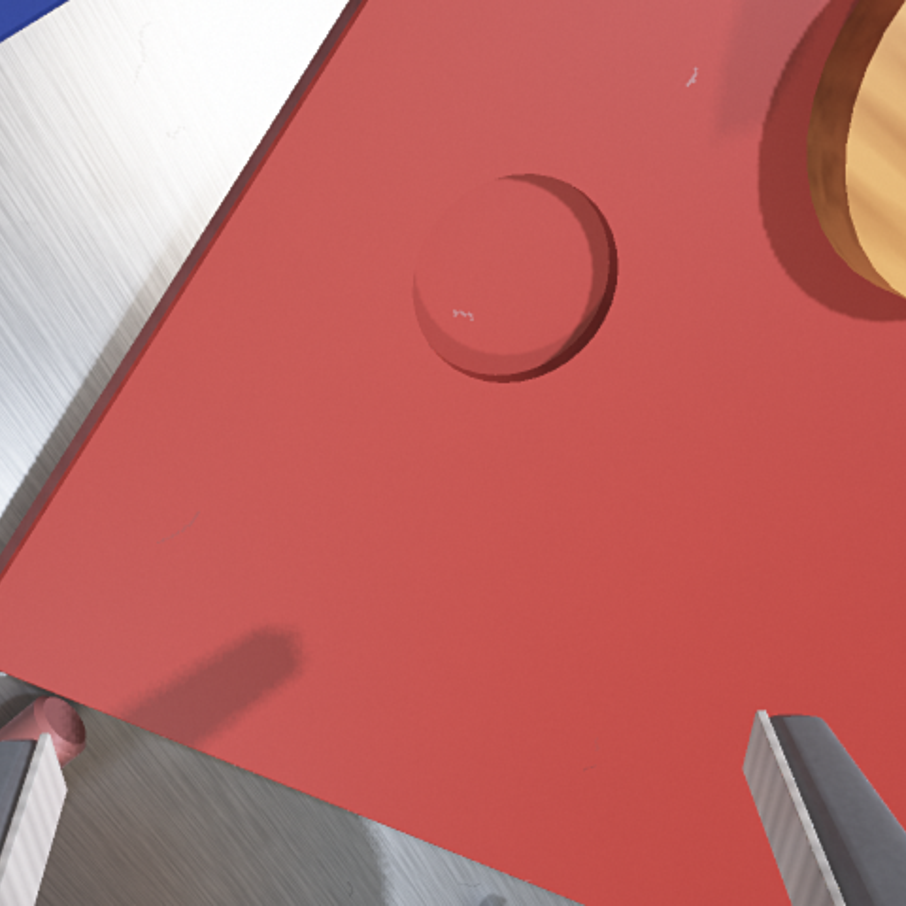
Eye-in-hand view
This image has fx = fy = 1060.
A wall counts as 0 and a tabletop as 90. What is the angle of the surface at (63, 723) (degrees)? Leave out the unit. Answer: 1
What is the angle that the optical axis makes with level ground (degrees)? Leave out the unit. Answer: 61
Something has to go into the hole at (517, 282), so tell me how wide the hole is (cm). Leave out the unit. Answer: 3
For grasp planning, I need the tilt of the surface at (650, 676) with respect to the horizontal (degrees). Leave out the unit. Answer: 0
